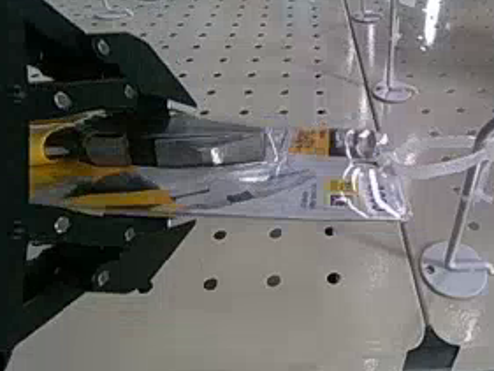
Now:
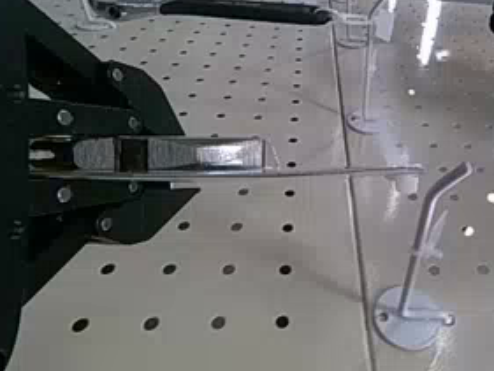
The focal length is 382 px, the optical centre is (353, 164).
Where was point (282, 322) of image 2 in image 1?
[333, 279]
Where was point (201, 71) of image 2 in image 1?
[223, 51]
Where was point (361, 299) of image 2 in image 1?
[406, 255]
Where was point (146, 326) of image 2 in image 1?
[206, 286]
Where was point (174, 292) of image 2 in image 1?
[226, 257]
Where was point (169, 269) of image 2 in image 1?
[220, 235]
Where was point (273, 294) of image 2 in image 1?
[320, 254]
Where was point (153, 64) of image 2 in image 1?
[175, 47]
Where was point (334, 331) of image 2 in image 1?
[384, 284]
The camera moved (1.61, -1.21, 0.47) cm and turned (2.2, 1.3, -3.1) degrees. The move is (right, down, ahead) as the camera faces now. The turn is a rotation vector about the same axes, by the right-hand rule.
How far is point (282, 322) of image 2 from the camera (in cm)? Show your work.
Same point in image 1: (333, 279)
Lens distortion: small
With the camera's turn undone = (333, 279) rotated by (-2.2, -1.3, 3.1) degrees = (317, 294)
Disparity in x = 317 - 282 = 35 px
Pixels from centre = 317 - 353 = -36 px
Depth = (focal length * move right - pixels from centre * move ahead) / disparity = (382 * 1.61 - (-36) * 0.47) / 35 = (615.02 - (-16.92)) / 35 = 631.94 / 35 = 18.1 cm
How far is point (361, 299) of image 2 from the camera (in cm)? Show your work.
Same point in image 1: (406, 255)
Lens distortion: small
With the camera's turn undone = (406, 255) rotated by (-2.2, -1.3, 3.1) degrees = (392, 273)
Disparity in x = 392 - 361 = 31 px
Pixels from centre = 392 - 353 = 39 px
Depth = (focal length * move right - pixels from centre * move ahead) / disparity = (382 * 1.61 - 39 * 0.47) / 31 = (615.02 - 18.33) / 31 = 596.69 / 31 = 19.2 cm
